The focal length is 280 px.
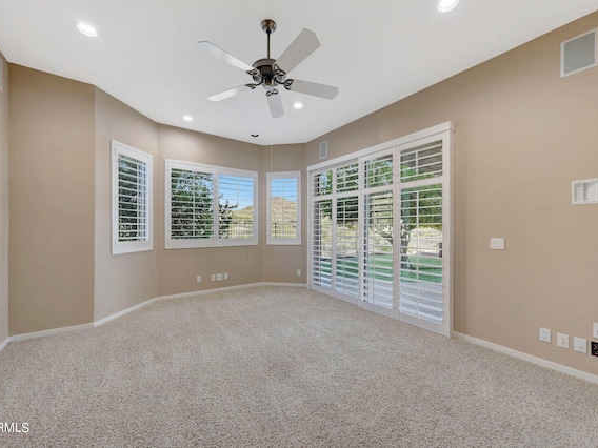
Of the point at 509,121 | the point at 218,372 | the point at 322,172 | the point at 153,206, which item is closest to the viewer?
the point at 218,372

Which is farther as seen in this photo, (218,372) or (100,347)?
(100,347)

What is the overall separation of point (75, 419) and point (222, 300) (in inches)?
122

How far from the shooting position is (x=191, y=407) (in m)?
2.04

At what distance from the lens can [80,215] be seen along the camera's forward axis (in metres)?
3.52

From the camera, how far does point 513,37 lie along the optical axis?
276 cm

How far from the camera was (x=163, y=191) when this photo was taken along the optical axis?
4964 mm

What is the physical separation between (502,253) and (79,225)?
4986 mm

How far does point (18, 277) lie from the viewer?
3.14 meters

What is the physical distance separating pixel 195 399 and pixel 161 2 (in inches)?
124

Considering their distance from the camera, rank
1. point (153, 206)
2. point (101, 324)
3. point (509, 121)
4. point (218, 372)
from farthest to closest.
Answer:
point (153, 206), point (101, 324), point (509, 121), point (218, 372)

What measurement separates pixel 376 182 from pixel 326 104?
4.55ft

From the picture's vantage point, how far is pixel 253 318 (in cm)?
406

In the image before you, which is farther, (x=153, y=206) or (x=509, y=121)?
(x=153, y=206)

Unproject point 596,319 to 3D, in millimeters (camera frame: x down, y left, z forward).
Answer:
(805, -2506, 2464)

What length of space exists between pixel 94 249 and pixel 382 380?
12.2 ft

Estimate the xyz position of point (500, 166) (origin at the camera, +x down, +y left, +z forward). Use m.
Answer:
(-0.61, -2.14, 3.07)

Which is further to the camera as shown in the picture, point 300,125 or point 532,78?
point 300,125

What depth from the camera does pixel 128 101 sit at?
406cm

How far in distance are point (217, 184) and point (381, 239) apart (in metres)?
3.33

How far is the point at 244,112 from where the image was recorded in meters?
4.37

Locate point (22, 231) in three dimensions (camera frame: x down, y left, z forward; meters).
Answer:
(0.09, 3.20, 3.16)

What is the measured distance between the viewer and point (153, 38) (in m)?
2.67
